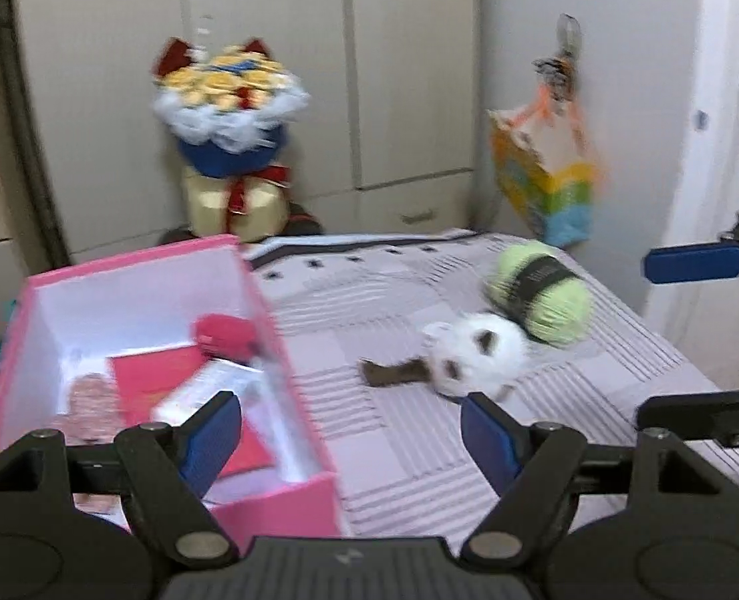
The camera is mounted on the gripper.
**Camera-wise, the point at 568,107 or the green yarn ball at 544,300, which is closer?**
It's the green yarn ball at 544,300.

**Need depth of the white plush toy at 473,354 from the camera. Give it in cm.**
I'd say 39.0 cm.

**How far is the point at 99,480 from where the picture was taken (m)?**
The camera is 0.082 m from the point at 99,480.

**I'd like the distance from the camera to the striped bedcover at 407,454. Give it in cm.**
37.8 cm from the camera.

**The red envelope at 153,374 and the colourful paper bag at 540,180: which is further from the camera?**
Farther: the colourful paper bag

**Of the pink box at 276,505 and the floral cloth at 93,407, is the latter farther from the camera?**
yes

